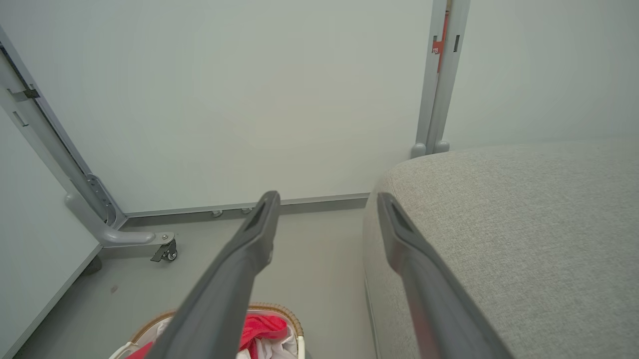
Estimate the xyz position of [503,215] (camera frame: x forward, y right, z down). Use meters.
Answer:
(0.268, 0.206, 0.040)

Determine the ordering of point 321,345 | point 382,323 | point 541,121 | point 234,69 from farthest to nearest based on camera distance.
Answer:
point 541,121 → point 234,69 → point 321,345 → point 382,323

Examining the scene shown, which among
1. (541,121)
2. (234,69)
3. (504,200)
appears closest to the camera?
(504,200)

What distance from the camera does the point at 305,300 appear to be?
57.6cm

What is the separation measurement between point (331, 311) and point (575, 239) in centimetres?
45.8

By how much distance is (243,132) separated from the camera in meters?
0.657

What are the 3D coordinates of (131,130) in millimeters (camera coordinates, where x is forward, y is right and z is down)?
(643, -502, -130)

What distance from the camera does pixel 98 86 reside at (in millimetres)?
577

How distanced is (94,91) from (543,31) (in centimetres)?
107.8

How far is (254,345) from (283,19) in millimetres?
629

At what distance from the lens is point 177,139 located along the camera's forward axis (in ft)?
2.170

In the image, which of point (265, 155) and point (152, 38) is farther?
point (265, 155)

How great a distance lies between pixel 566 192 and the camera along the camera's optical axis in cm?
27.5

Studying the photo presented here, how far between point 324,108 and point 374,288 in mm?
438

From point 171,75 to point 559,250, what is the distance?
2.435ft

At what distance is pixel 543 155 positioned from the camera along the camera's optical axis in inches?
13.82

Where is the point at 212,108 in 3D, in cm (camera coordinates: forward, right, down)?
(61.9, -26.8, -18.0)

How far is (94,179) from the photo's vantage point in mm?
713

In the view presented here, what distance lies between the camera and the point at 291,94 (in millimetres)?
606

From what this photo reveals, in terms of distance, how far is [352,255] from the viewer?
67.0cm

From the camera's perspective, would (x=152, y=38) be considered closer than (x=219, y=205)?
Yes

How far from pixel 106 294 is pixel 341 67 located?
33.80 inches

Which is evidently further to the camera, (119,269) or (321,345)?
(119,269)
